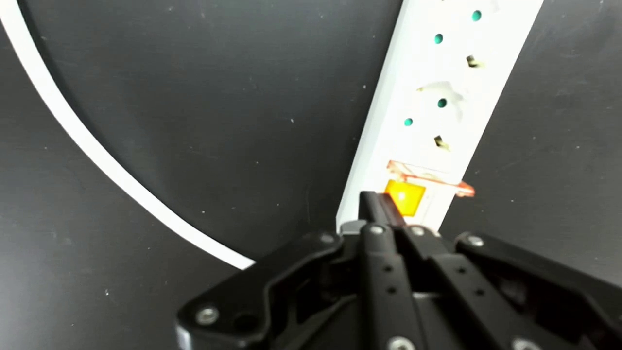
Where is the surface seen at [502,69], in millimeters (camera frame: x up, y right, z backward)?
(51, 90, -170)

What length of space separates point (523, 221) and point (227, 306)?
22.3 cm

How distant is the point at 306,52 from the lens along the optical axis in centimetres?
19.3

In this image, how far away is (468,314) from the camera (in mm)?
82

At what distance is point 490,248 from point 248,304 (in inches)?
3.12

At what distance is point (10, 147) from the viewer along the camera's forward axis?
21.3 cm

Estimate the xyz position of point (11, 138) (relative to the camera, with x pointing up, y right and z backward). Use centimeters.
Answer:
(2.3, -17.7, -21.0)

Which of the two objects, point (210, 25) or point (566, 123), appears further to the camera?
point (566, 123)

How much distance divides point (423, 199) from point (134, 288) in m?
0.21

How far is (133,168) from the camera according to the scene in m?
0.22

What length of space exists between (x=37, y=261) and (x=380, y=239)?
0.823 feet

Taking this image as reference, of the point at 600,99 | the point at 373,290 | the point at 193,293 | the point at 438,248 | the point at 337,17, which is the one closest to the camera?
the point at 373,290

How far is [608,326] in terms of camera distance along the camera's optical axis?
87 mm

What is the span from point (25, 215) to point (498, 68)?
0.960 feet

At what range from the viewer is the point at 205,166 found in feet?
0.72

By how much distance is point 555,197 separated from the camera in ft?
0.77

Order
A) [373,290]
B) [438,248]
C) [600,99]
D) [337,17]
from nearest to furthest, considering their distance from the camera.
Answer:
1. [373,290]
2. [438,248]
3. [337,17]
4. [600,99]

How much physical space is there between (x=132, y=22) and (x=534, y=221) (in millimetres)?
273

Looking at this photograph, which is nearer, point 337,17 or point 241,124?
point 337,17

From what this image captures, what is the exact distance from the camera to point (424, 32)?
169 millimetres

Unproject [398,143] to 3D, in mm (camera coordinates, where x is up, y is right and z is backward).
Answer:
(18, 45, -187)

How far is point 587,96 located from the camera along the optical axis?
0.21 meters

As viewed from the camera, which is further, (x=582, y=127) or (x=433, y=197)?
(x=582, y=127)
